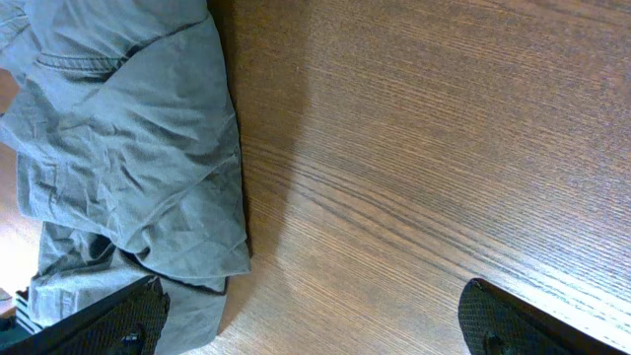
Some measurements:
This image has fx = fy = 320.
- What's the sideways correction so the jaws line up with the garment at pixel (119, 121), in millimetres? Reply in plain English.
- The lateral shift required before the jaws line up with the garment at pixel (119, 121) is 151 millimetres to the left.
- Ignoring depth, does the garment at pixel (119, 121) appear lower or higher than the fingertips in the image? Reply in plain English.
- The garment at pixel (119, 121) is higher in the image.
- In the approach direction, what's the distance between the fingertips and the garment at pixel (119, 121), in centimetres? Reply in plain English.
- Depth-wise, along the approach, the garment at pixel (119, 121) lies in front of the fingers by 17.0 centimetres.
